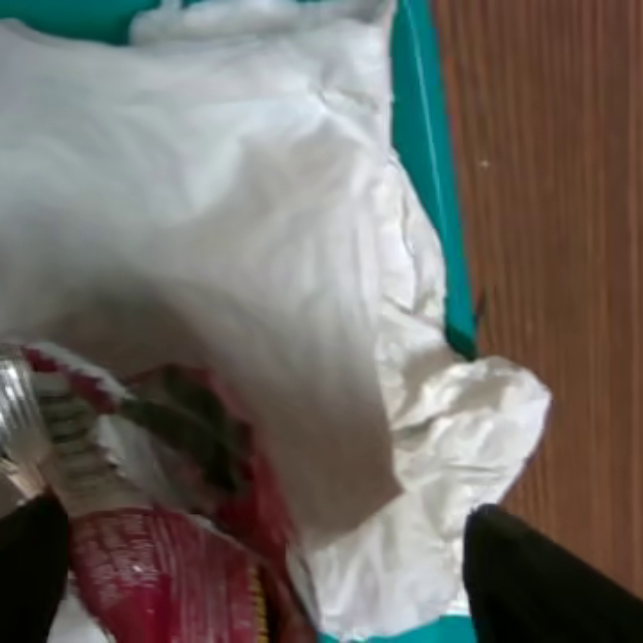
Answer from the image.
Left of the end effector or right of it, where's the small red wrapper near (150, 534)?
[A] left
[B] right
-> A
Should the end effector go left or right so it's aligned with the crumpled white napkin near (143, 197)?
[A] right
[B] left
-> B
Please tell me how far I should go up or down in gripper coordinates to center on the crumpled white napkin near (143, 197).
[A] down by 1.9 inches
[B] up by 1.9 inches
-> B
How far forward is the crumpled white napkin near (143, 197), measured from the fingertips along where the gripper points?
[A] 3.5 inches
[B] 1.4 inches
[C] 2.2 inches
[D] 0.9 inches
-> D
